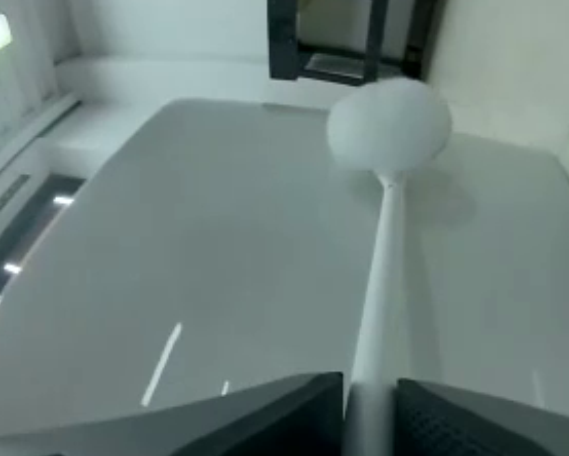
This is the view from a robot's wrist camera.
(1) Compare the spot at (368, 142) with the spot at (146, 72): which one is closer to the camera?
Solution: the spot at (368, 142)
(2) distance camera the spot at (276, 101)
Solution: approx. 2.04 metres
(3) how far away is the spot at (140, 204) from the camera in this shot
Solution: approx. 0.30 metres
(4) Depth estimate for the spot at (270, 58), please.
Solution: approx. 1.55 metres
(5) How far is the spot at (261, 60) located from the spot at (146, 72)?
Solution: approx. 0.86 metres
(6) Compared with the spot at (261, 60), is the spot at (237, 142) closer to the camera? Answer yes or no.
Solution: yes
